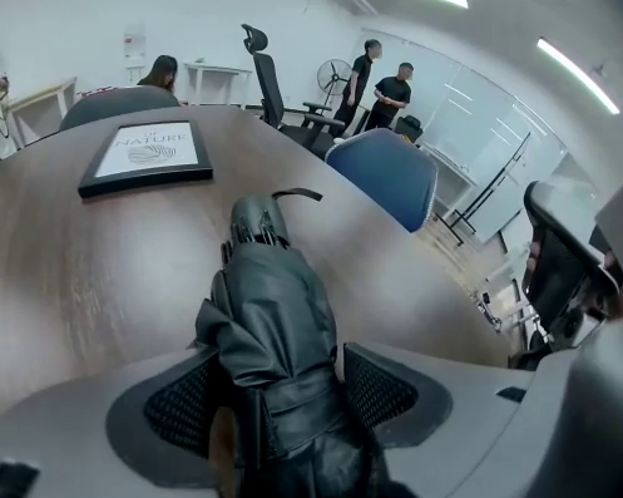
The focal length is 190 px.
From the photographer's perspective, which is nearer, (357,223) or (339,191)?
(357,223)

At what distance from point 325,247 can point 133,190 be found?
202 mm

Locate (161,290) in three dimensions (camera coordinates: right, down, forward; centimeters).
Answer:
(-9.7, 2.7, 9.9)

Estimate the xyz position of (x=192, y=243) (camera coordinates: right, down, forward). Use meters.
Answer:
(-0.092, -0.004, 0.129)

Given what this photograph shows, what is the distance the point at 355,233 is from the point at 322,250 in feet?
0.185

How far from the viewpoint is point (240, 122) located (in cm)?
33.2

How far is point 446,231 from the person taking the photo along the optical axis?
7.844 ft

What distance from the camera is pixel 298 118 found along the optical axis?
3.242 meters

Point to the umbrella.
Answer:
(270, 312)

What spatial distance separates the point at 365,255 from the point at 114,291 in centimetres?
22.0

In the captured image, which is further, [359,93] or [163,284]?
[359,93]

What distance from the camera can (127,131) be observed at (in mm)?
178

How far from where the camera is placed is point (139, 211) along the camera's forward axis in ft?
0.411

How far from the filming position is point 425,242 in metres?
1.923

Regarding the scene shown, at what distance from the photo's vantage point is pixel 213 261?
12.8 cm

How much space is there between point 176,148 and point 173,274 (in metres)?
0.175

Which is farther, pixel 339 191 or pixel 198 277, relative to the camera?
pixel 339 191

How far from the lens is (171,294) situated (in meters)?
0.100
